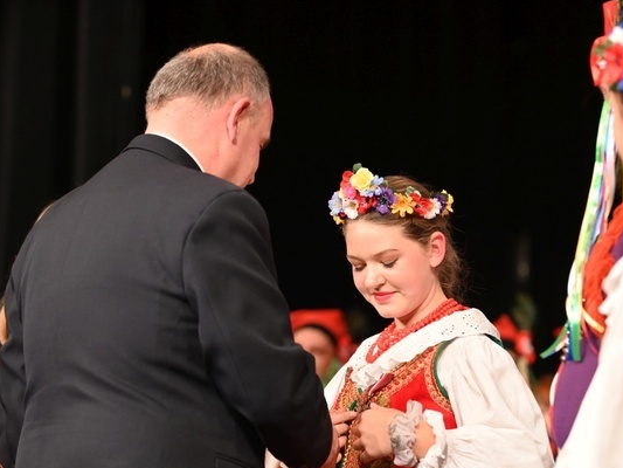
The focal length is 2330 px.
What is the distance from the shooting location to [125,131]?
32.2 ft

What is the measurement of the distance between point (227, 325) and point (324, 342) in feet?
18.2

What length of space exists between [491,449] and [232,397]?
33.3 inches

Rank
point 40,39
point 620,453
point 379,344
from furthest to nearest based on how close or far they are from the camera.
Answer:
point 40,39, point 379,344, point 620,453

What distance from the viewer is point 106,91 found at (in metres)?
9.82

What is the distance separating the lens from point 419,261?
228 inches

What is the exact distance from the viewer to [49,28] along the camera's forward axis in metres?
9.89

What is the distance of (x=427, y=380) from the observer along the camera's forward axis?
532 cm

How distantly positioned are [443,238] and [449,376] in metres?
0.76

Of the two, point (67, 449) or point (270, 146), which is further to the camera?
point (270, 146)

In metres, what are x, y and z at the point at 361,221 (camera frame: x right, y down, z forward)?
(0.13, -0.03, 5.90)

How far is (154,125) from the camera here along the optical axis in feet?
15.8

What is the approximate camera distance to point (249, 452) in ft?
14.4

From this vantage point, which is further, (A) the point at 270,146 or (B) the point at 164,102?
(A) the point at 270,146

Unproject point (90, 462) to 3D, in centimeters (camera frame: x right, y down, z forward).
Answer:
(-39, 41, 416)

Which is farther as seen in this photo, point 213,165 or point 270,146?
point 270,146

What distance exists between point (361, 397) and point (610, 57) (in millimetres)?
2257

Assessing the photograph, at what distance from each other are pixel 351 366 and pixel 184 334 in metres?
1.66

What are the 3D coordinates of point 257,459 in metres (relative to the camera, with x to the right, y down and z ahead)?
(-0.10, 0.43, 4.47)

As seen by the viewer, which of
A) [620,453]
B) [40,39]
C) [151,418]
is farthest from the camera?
[40,39]

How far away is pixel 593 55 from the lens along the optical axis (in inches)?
140

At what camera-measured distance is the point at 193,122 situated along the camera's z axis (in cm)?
479

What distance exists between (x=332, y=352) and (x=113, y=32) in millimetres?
1634
